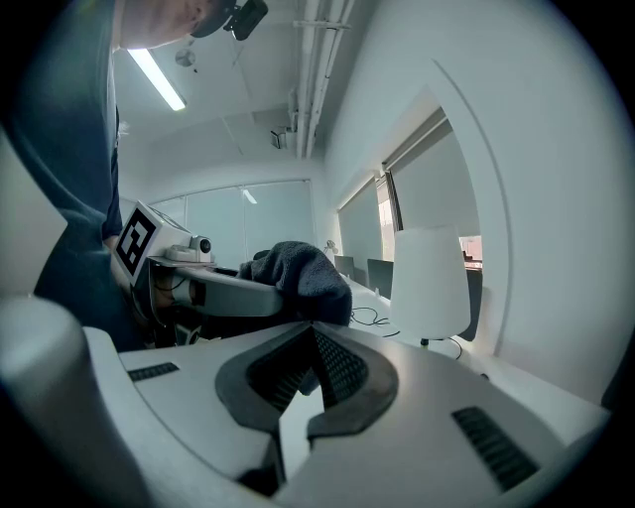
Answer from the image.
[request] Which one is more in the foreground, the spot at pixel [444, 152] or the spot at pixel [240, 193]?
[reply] The spot at pixel [444, 152].
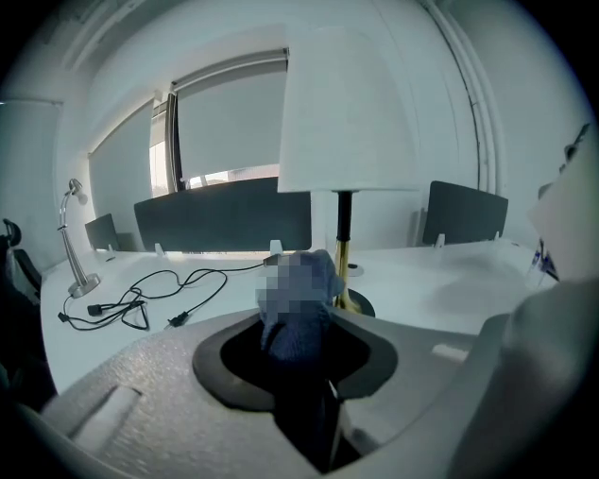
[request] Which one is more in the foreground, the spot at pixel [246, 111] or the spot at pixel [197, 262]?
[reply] The spot at pixel [197, 262].
